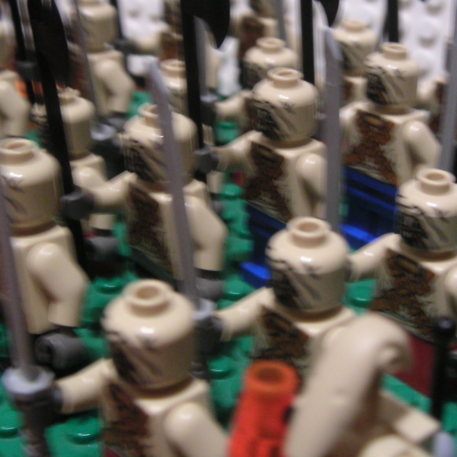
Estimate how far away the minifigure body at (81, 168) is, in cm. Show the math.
Opposite edges: (58, 95), (115, 217)
Real size ≈ 2.4 cm
Size in the image = √((115 − 58)² + (217 − 95)²) = 135 px
Focal length ≈ 880 px
Depth = focal length × real size ÷ size in the image = 880 × 2.4 ÷ 135 = 15.6 cm
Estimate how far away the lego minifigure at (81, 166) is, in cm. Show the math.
Opposite edges: (59, 96), (114, 219)
Real size ≈ 2.4 cm
Size in the image = √((114 − 59)² + (219 − 96)²) = 135 px
Depth = focal length × real size ÷ size in the image = 880 × 2.4 ÷ 135 = 15.6 cm
